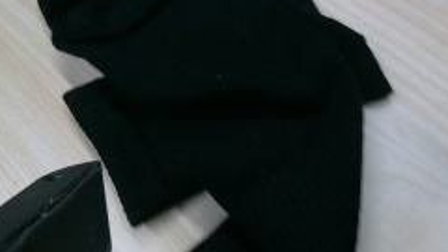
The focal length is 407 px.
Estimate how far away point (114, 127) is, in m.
0.180
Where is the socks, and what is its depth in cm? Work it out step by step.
Location: (228, 85)
Opposite edges: (119, 199), (376, 63)
Apparent size = sqrt((376 - 119)^2 + (199 - 63)^2) = 291 px
Actual size: about 12.7 cm
Distance from the camera = focal length * actual size / apparent size = 407 * 12.7 / 291 = 17.8 cm
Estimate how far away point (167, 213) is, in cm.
16.9
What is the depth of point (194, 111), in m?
0.180
